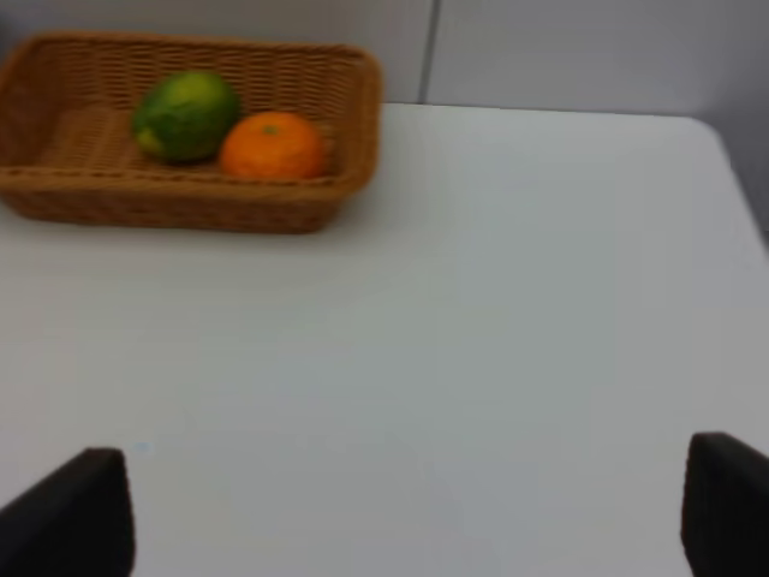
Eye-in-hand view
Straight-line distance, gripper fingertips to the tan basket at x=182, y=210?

Approx. 0.436 meters

